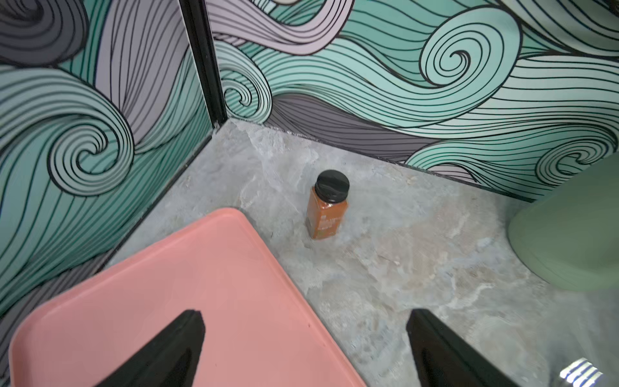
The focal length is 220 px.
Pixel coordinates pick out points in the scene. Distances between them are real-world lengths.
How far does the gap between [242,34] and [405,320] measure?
1.617 feet

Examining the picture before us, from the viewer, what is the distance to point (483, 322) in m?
0.287

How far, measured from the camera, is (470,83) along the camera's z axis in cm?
34.4

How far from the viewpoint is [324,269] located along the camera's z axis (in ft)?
1.012

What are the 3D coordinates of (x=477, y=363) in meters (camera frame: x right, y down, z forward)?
(0.051, 0.047, 0.064)

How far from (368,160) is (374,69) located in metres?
0.159

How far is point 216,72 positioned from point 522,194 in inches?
25.93

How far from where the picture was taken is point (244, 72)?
0.431 m

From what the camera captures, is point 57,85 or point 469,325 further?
point 469,325

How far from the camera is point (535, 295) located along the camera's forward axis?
316 millimetres

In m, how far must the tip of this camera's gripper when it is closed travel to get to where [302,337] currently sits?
0.196

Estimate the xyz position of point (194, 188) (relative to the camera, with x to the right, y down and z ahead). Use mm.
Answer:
(-192, -11, 372)

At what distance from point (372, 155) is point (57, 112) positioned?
484 millimetres

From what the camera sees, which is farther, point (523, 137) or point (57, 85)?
point (523, 137)

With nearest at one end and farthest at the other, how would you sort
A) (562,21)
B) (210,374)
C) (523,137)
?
(210,374) → (562,21) → (523,137)

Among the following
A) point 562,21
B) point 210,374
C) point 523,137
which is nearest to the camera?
point 210,374

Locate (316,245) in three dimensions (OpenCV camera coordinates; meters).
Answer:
(0.015, 0.072, 0.328)

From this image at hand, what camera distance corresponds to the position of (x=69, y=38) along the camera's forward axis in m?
0.235

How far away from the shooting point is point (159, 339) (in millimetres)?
75

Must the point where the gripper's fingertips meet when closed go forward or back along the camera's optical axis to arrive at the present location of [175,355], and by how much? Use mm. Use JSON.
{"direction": "back", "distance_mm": 20}

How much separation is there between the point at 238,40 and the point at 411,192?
1.363ft

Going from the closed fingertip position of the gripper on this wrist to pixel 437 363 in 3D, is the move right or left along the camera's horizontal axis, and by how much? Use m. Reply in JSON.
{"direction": "right", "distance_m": 0.046}

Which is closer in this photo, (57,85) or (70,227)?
(57,85)

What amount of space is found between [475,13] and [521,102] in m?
0.155

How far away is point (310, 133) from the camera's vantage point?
0.482m

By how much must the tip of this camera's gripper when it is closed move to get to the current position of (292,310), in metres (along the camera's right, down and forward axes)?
(-0.018, 0.086, 0.179)

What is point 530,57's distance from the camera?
301mm
